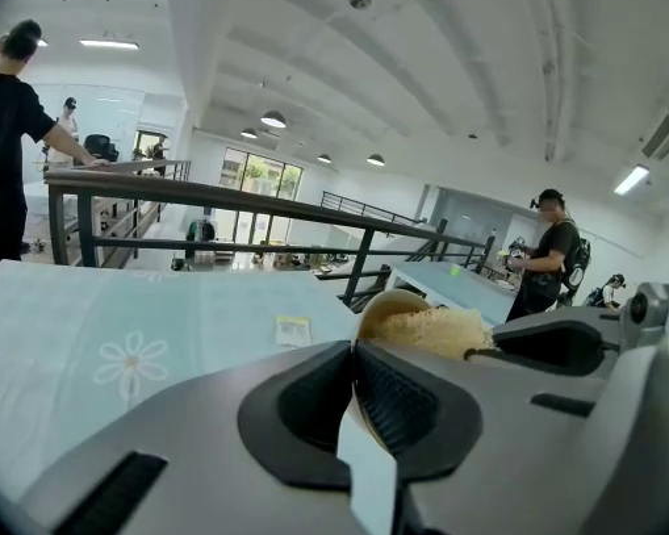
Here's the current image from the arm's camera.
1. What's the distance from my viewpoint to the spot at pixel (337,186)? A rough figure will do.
679 cm
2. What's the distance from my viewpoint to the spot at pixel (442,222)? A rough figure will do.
469 cm
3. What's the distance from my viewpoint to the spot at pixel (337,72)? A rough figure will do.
292 cm
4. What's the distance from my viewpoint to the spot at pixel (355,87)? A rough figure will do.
331 cm
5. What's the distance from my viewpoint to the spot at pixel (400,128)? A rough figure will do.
457 cm
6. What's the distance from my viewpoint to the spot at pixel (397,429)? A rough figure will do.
7 cm
